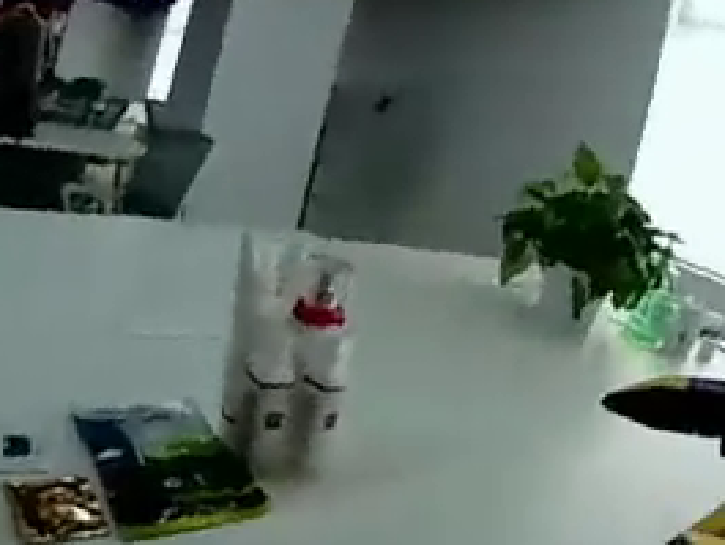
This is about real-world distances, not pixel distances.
What distance is there between point (354,412) and point (504,518)? Round it. 8in.
Say which is more distant from the camera: point (554,149) or point (190,245). Point (554,149).
Point (715,26) closer than point (354,412)? (yes/no) No.
Need depth of point (641,91) from the camera. Round it. 96in.
Which is nearer in depth, point (515,335) or point (504,518)? Point (504,518).
How far is it from point (715,26) over to point (190,245)? Round it. 99in.
